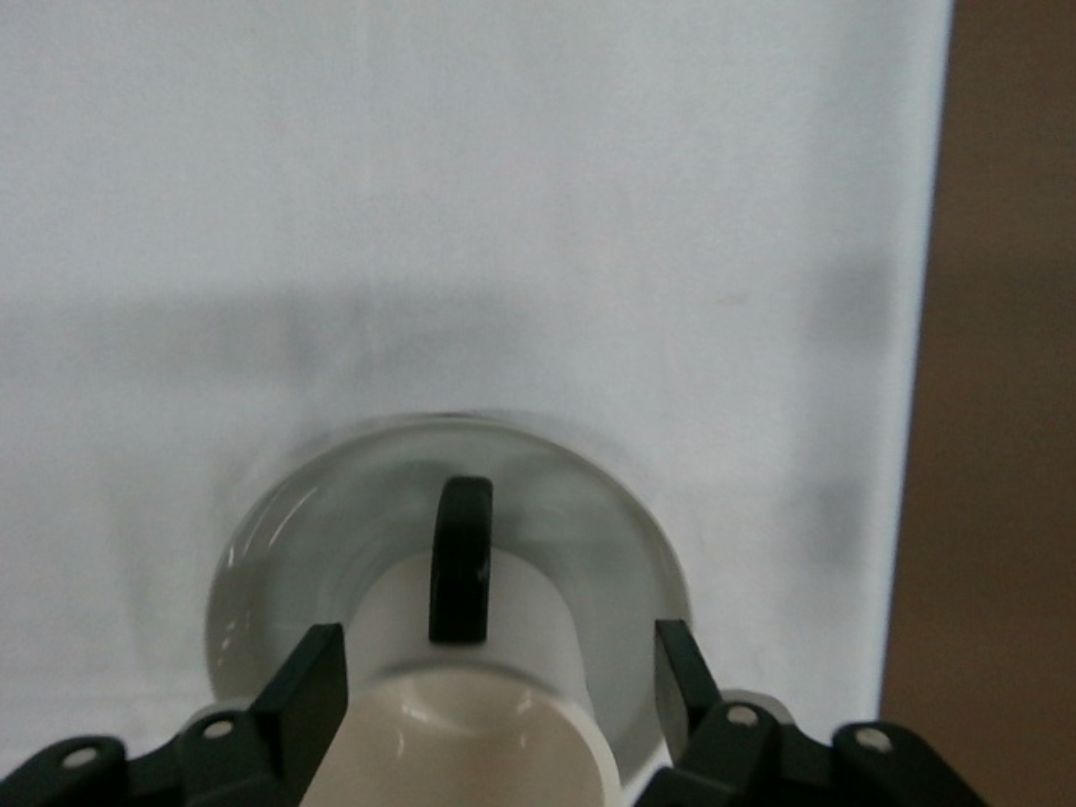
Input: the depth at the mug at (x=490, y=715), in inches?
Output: 8 inches.
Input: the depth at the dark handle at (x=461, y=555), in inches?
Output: 7 inches.
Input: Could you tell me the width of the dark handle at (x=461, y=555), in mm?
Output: About 16 millimetres.
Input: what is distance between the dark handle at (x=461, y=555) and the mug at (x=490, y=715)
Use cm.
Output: About 6 centimetres.
